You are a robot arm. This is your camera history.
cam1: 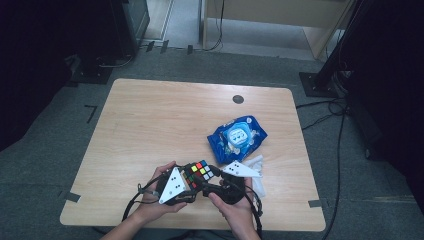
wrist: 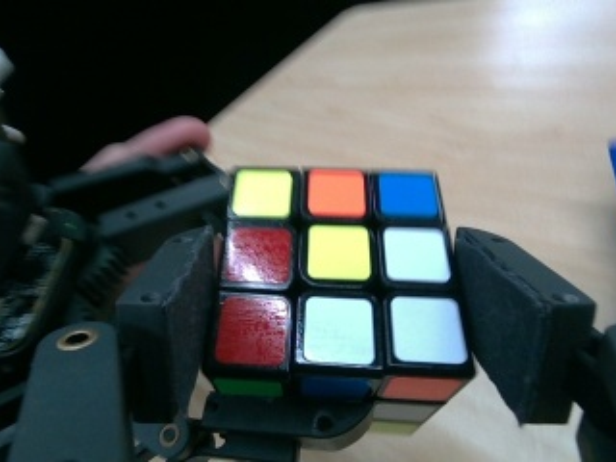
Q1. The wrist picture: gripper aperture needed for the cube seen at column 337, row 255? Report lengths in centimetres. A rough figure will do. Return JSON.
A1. {"value_cm": 5}

